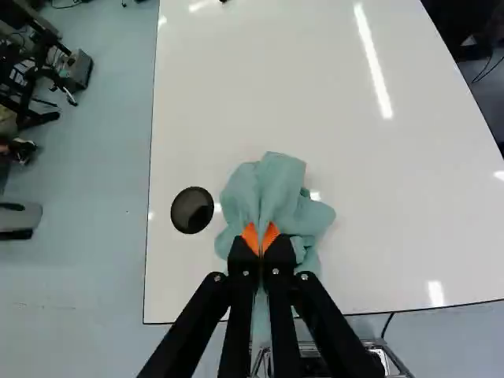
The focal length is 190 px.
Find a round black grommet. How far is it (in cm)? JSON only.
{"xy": [191, 214], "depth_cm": 32.1}
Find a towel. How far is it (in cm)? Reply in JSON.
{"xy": [264, 192], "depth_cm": 19.2}
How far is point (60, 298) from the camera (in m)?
1.24
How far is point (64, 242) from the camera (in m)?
1.36
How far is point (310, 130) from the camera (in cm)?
32.4
